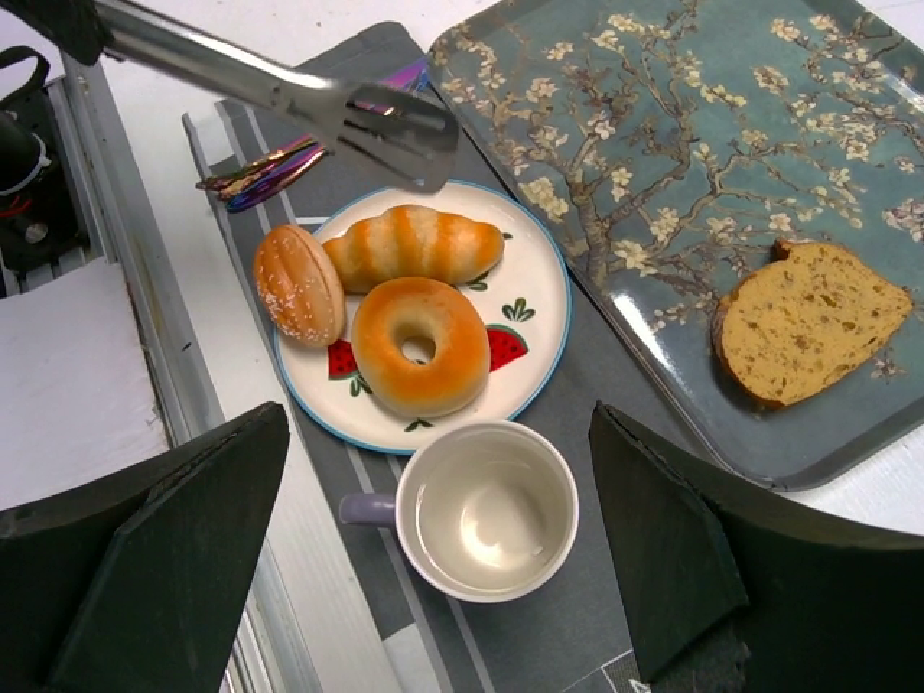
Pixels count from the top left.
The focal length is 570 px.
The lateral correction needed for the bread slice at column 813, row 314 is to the right.
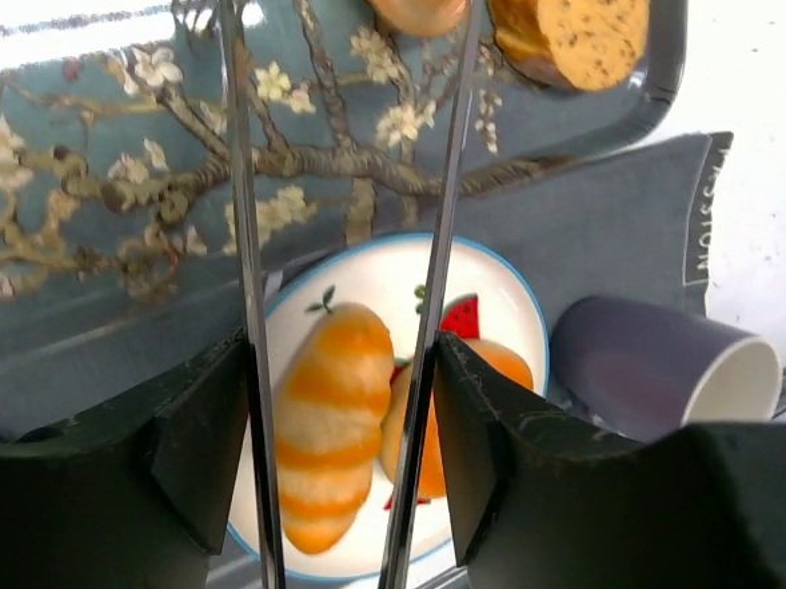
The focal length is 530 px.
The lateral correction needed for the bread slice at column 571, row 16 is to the right.
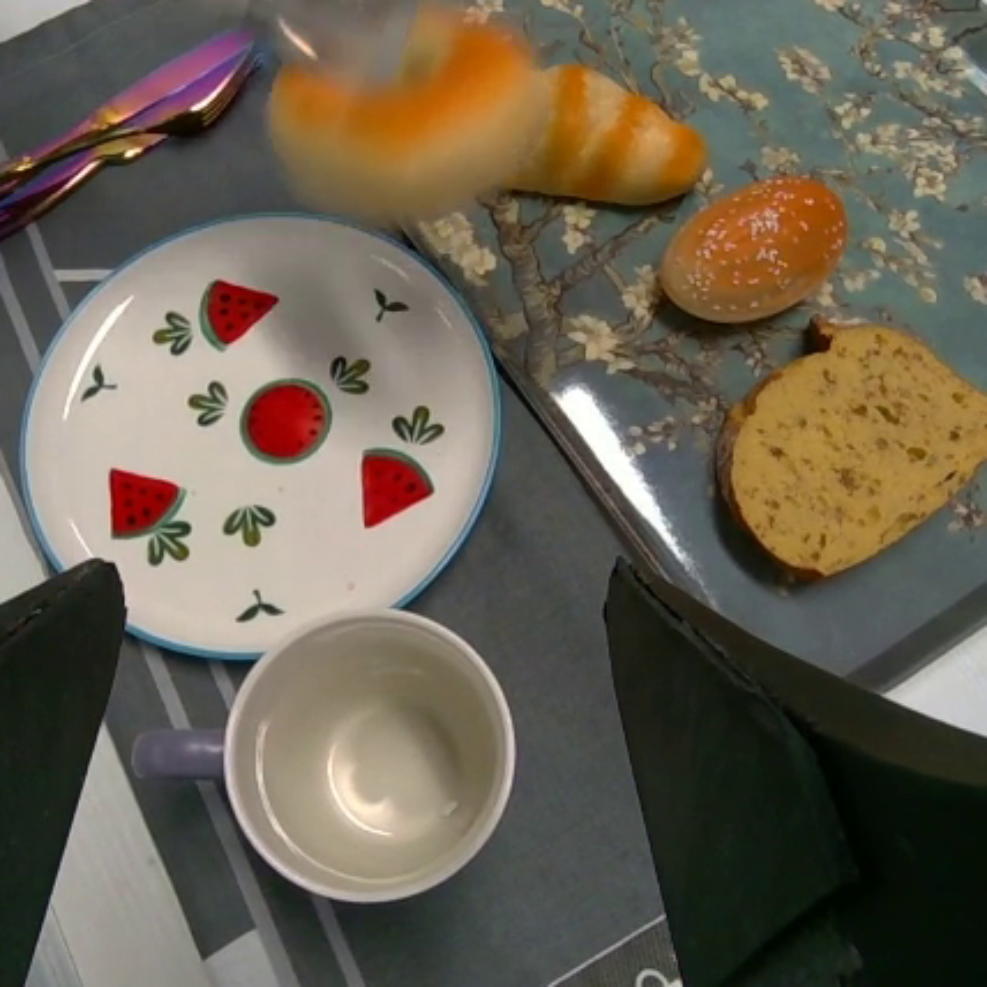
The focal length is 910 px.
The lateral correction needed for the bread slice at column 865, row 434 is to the right.
